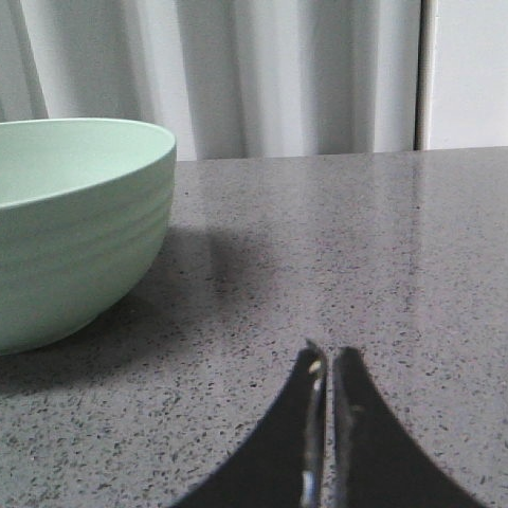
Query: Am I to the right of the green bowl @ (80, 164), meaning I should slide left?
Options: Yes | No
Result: Yes
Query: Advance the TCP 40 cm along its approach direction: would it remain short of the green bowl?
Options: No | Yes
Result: No
